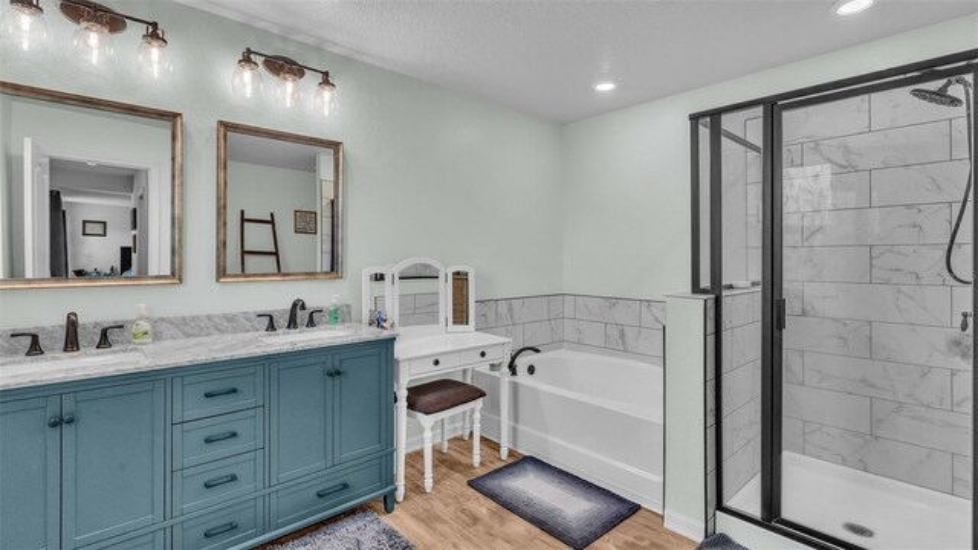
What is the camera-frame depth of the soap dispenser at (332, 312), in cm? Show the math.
Opposite edges: (332, 295), (334, 325)
True size across the line of sight ≈ 17.5 cm
Apparent size = √((334 - 332)² + (325 - 295)²) = 30 px
Focal length ≈ 470 px
Depth = focal length × true size / apparent size = 470 × 17.5 / 30 = 274.2 cm
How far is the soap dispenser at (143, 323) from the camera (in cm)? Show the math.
Opposite edges: (142, 303), (142, 343)
True size across the line of sight ≈ 17.7 cm
Apparent size = 343 - 303 = 40 px
Depth = focal length × true size / apparent size = 470 × 17.7 / 40 = 208.0 cm
